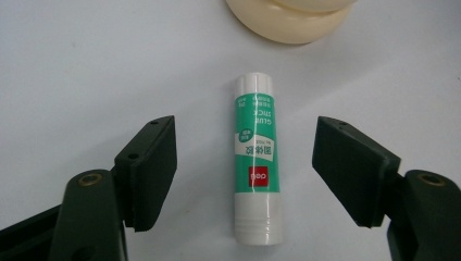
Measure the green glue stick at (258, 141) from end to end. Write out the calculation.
Actual size ~ 9.7 cm
Opposite edges: (258, 73), (258, 245)
Size in the image = 245 - 73 = 172 px
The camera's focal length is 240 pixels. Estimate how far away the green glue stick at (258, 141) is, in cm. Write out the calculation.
Distance = focal length * actual size / size in the image = 240 * 9.7 / 172 = 13.5 cm
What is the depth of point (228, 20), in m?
0.18
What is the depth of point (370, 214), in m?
0.07
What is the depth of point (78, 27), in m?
0.16
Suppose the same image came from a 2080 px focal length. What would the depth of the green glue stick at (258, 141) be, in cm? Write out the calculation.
Distance = focal length * actual size / size in the image = 2080 * 9.7 / 172 = 117.3 cm
